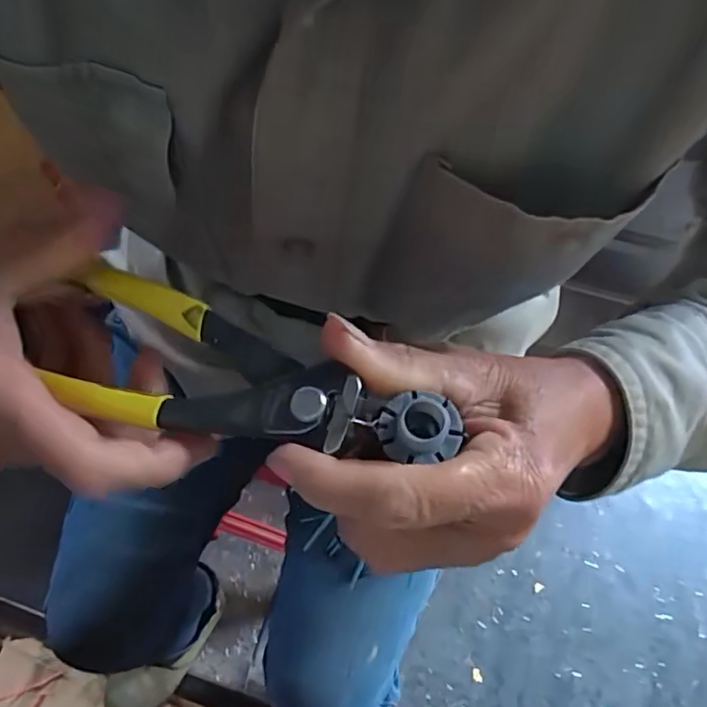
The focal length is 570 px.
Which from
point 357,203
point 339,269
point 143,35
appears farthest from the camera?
point 339,269

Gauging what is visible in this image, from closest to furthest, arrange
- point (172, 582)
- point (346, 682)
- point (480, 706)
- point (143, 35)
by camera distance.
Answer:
point (143, 35) → point (346, 682) → point (172, 582) → point (480, 706)

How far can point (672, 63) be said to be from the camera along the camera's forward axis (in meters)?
0.189

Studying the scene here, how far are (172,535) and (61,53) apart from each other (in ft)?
1.239

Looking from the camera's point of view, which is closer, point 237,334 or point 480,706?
point 237,334

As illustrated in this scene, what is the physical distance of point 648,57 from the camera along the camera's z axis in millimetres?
190

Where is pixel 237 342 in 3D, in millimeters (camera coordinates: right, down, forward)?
(-40, -3, 192)

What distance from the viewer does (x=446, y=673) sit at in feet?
2.904

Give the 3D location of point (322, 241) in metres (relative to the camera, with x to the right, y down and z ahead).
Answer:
(-0.014, -0.044, 0.243)

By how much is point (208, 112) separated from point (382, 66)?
6.1 cm

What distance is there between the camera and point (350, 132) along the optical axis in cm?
19.7

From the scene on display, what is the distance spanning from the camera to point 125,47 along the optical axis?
0.193m

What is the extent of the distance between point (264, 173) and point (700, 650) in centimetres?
106.7

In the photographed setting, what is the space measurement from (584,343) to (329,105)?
130mm

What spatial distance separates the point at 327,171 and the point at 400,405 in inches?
3.53

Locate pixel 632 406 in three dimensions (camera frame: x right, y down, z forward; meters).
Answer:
(0.102, 0.021, 0.222)

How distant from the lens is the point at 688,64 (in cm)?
18.8

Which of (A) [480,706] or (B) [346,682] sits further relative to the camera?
(A) [480,706]

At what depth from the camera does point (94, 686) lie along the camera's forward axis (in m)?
0.712

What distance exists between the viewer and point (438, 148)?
203 mm

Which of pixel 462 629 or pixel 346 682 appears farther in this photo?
pixel 462 629

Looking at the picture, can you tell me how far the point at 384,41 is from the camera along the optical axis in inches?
6.96

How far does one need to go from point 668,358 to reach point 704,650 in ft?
3.090
